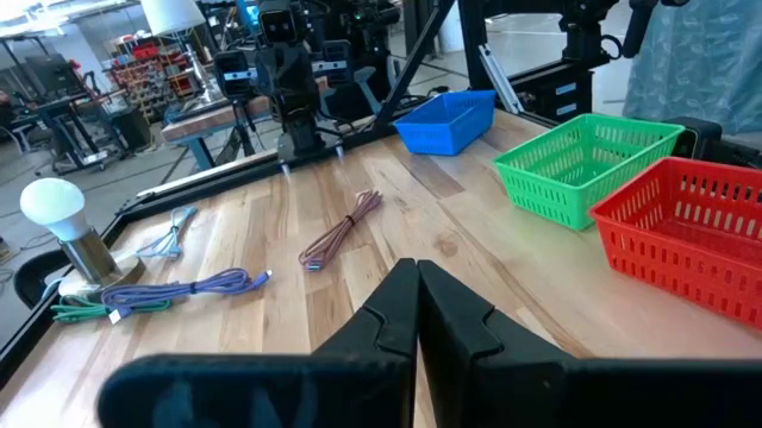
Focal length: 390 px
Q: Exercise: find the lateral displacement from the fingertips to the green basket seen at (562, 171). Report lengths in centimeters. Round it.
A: 20 cm to the right or so.
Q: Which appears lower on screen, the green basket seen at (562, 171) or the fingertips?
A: In the 2D image, the fingertips appear lower than the green basket seen at (562, 171).
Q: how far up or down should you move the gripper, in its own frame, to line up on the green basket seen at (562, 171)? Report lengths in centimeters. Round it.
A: You'd move 5 cm down.
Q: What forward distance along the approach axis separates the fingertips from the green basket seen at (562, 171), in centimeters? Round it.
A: Roughly 36 cm ahead of the tips.
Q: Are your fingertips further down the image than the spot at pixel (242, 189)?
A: Yes.
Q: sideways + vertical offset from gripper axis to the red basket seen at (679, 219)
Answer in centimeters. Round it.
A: You'd move 25 cm to the right and 6 cm down.
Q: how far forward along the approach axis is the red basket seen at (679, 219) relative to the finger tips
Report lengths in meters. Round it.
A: Close to 0.22 m.
